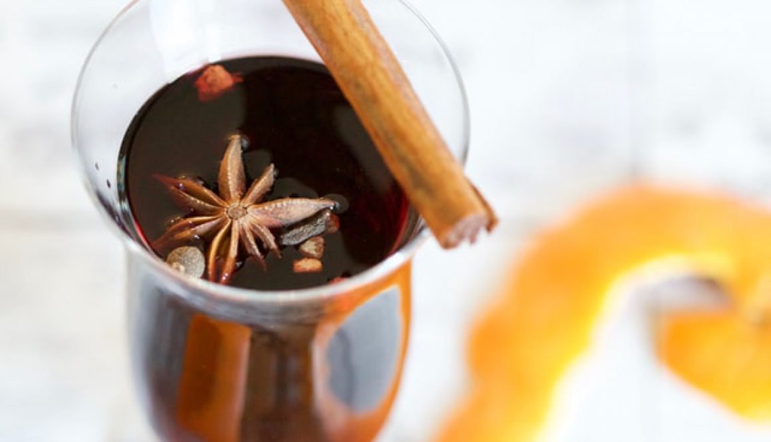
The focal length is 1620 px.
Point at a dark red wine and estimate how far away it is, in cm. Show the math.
Location: (279, 138)
Endpoints: (135, 117), (409, 212)
Apparent span = √((409 − 135)² + (212 − 117)²) = 290 px
Real span ≈ 4.6 cm
Distance from the camera = focal length × real span ÷ apparent span = 1620 × 4.6 ÷ 290 = 25.7 cm
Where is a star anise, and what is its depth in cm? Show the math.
Location: (234, 213)
Endpoints: (159, 239), (333, 202)
Apparent span = √((333 − 159)² + (239 − 202)²) = 178 px
Real span ≈ 2.8 cm
Distance from the camera = focal length × real span ÷ apparent span = 1620 × 2.8 ÷ 178 = 25.5 cm
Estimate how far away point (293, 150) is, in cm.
26.0
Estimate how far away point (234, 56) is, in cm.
27.6
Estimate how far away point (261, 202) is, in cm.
25.5
